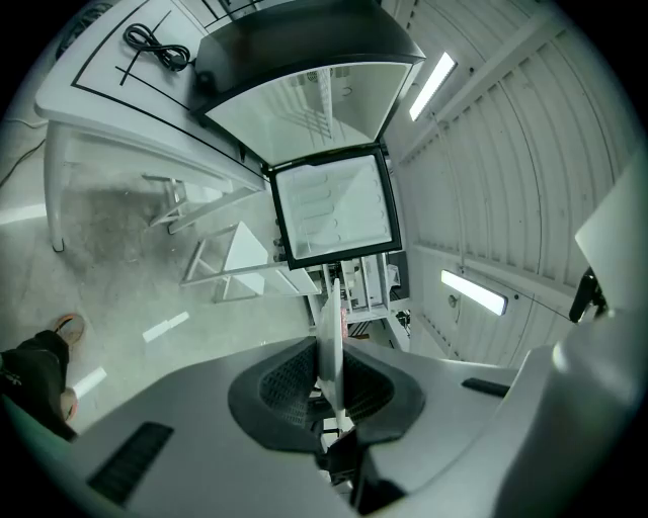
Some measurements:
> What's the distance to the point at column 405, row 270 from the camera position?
approximately 4.024 metres
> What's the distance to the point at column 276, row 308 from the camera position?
approximately 2.127 metres
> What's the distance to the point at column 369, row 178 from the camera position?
approximately 0.540 metres
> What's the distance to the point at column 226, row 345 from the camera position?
approximately 1.085 metres
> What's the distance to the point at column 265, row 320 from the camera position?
approximately 1.782 metres
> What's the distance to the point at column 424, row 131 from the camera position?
approximately 1.783 metres
